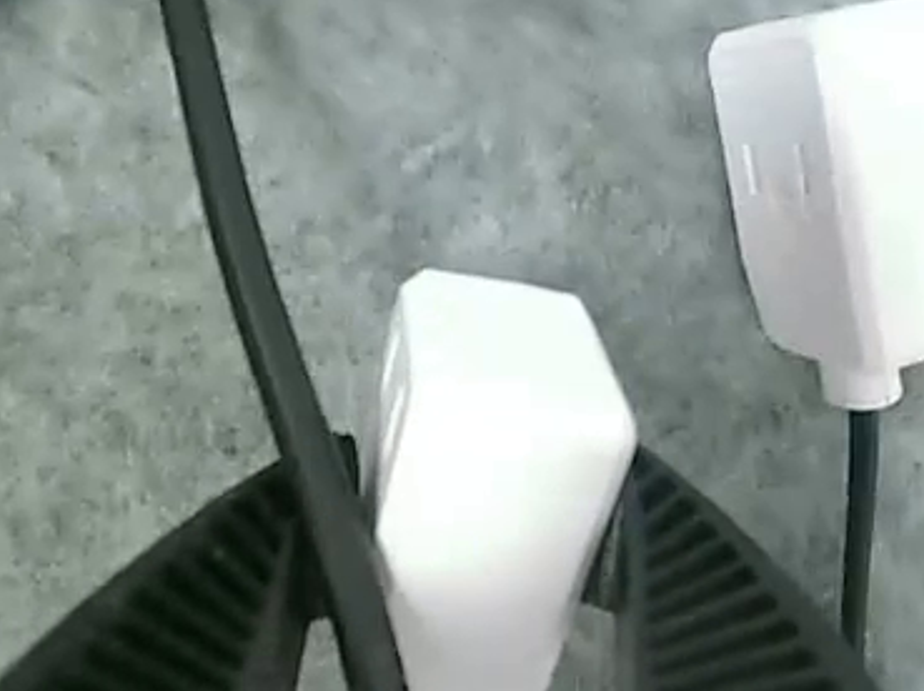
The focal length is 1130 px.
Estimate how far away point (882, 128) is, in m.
0.15
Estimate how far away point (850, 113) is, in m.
0.15
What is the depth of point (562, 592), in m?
0.12
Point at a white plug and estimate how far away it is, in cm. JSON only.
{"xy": [835, 101], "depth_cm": 14.5}
